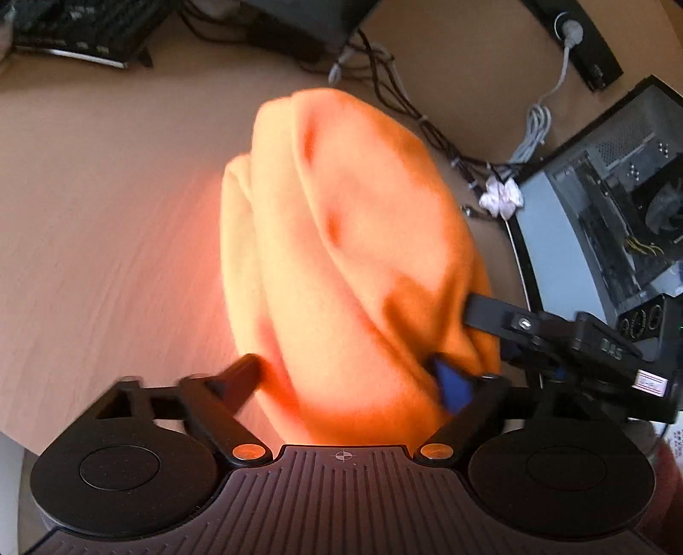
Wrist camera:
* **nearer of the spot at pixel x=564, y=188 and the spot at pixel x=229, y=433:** The spot at pixel x=229, y=433.
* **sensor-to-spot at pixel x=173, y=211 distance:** 16.5 cm.
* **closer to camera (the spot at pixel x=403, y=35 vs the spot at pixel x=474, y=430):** The spot at pixel x=474, y=430.
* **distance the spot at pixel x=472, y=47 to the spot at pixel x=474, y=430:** 48.7 cm.
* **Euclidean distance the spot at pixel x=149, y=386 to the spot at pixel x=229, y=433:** 8.2 cm.
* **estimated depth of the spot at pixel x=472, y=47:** 33.8 cm.
